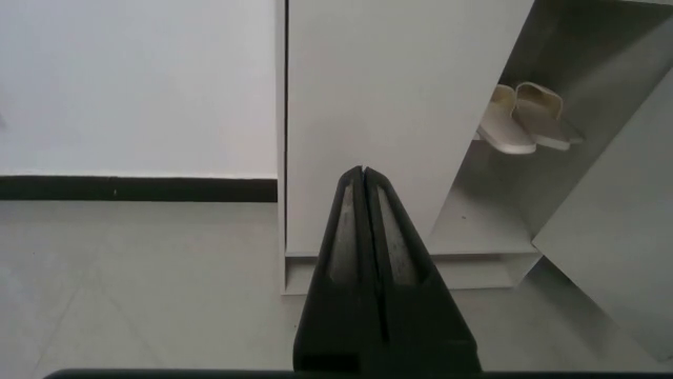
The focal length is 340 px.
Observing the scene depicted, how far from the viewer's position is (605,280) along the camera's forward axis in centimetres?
44.8

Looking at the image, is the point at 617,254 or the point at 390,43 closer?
the point at 390,43

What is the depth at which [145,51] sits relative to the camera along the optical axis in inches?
19.36

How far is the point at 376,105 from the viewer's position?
0.322 m

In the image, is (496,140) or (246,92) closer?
(496,140)

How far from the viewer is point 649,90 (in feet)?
1.232

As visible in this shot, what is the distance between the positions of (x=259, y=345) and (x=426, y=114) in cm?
39.7

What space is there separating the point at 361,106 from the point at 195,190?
1.477ft

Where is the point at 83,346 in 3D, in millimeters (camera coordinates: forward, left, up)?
(475, 349, -215)

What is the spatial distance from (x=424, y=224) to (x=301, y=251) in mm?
168

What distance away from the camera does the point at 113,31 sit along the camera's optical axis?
470mm

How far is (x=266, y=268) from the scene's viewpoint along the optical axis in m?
0.591

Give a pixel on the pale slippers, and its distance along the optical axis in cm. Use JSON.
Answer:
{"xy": [526, 114], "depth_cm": 46.2}

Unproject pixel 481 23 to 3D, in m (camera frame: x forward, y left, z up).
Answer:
(0.284, -0.122, 0.140)

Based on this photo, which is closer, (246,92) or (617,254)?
(617,254)

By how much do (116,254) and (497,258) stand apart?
2.230 ft

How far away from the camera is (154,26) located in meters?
0.471

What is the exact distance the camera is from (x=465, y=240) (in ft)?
1.768
